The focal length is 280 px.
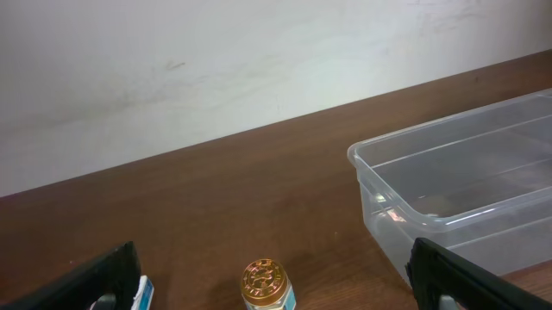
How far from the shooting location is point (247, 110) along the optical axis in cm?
60.9

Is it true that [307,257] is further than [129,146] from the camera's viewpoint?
No

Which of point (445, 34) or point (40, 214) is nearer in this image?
point (40, 214)

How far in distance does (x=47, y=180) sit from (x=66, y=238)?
24.8cm

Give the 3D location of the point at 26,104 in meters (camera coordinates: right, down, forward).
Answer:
(-0.462, -0.094, 0.509)

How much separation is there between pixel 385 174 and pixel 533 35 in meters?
0.710

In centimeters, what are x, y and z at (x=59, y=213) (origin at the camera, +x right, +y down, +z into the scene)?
(-37.3, 10.0, 47.2)

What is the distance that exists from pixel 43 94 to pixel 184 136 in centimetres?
25.7

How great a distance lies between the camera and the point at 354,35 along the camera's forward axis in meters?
0.592

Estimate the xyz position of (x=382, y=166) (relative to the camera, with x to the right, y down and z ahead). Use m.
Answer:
(0.116, 0.012, 0.309)

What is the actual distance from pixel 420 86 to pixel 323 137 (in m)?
0.314

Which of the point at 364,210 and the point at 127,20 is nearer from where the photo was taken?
the point at 364,210

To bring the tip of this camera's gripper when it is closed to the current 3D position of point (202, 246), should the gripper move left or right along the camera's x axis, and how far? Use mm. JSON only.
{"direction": "left", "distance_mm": 92}

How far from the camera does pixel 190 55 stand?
537 millimetres

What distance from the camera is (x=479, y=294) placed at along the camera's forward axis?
0.210 feet

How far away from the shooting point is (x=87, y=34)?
485mm

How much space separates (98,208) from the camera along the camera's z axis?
0.465 m

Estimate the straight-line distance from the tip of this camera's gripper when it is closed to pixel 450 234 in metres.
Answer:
0.174

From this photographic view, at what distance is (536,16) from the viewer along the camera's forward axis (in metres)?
0.667

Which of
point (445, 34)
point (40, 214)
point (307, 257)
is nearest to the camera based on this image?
point (307, 257)

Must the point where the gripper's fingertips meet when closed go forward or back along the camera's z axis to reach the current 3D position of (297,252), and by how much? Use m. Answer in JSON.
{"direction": "forward", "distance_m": 0.215}

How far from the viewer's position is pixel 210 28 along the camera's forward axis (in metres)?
0.525

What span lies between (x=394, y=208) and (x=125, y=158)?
0.559m

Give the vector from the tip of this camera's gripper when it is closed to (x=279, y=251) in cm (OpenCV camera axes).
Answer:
(0.3, 7.5, 22.1)

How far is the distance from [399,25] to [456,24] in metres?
0.147

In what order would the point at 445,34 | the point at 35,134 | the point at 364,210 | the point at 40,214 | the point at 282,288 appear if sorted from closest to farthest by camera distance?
the point at 282,288, the point at 364,210, the point at 40,214, the point at 35,134, the point at 445,34

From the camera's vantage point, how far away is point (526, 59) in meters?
0.687
